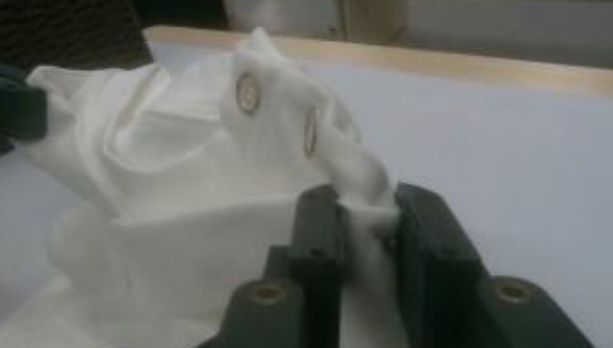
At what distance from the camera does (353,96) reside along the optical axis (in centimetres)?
41.5

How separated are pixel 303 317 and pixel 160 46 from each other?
0.616 meters

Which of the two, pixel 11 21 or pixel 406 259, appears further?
pixel 11 21

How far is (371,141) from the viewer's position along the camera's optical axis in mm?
350

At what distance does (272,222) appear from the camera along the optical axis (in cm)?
11.9

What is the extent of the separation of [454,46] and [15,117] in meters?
2.208

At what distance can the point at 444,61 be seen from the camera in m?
0.490

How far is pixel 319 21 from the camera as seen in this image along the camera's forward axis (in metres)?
2.643

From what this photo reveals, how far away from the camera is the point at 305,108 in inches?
4.71

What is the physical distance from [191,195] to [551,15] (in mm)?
2575

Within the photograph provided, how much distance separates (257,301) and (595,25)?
252.5cm

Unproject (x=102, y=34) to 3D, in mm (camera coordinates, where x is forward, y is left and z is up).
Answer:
(487, 214, 147)

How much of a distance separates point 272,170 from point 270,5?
2831 millimetres

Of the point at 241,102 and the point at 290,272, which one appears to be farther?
the point at 241,102

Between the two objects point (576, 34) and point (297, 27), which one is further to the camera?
point (297, 27)

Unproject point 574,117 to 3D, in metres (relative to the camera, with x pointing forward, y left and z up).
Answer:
(0.331, -0.202, 0.043)

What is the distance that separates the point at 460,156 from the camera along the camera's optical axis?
31.7 centimetres

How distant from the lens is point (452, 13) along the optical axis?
8.031 ft

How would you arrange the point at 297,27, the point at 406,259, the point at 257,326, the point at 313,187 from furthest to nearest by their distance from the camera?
the point at 297,27 → the point at 313,187 → the point at 406,259 → the point at 257,326

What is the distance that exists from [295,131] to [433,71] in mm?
393

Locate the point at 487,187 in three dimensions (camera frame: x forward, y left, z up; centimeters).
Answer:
(28.6, -11.7, -0.9)

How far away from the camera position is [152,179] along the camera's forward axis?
0.158 metres

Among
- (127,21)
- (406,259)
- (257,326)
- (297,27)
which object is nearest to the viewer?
(257,326)
